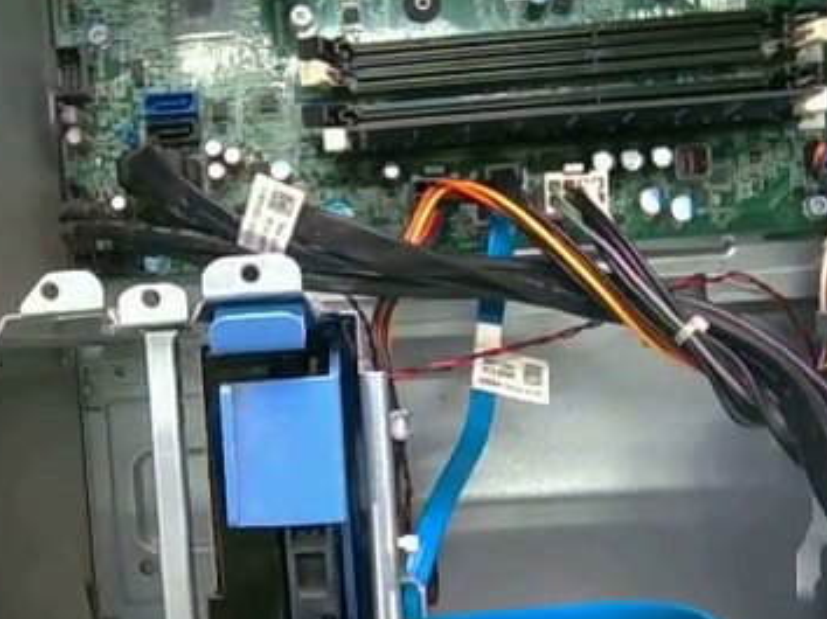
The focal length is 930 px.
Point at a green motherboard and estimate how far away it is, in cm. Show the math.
Location: (164, 10)
Edges: (54, 31), (739, 31)
Apparent size = 739 - 54 = 685 px
Actual size ~ 21.7 cm
Depth = focal length * actual size / apparent size = 930 * 21.7 / 685 = 29.5 cm
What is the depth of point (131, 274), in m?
0.308
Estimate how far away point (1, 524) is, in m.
0.240
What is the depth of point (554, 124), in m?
0.282
